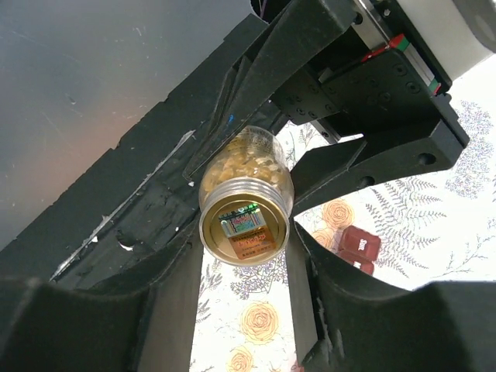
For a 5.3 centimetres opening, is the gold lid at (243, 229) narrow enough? yes
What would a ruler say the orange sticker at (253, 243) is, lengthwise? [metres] approx. 0.018 metres
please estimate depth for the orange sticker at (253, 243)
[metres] approx. 0.134 metres
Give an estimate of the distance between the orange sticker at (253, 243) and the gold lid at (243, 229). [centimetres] approx. 0.9 centimetres
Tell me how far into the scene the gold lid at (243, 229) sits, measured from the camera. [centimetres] approx. 13.0 centimetres
